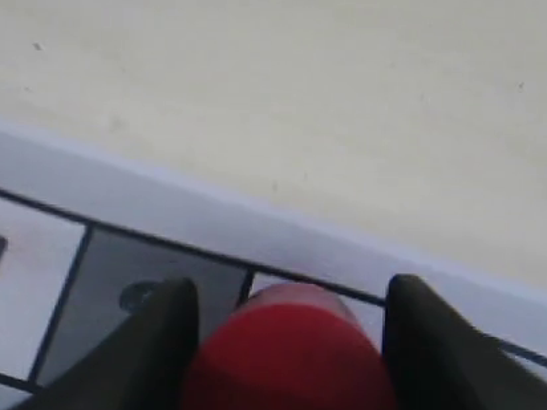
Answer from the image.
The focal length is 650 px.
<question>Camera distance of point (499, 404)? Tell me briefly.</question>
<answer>It's roughly 7.5 centimetres from the lens.</answer>
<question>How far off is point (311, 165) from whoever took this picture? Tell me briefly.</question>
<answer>Close to 18.5 centimetres.</answer>
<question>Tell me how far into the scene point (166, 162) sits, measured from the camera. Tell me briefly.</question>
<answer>Roughly 18.4 centimetres from the viewpoint.</answer>
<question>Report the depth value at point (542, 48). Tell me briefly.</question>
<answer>I'd say 19.2 centimetres.</answer>
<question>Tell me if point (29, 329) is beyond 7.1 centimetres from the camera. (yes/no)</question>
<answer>Yes.</answer>
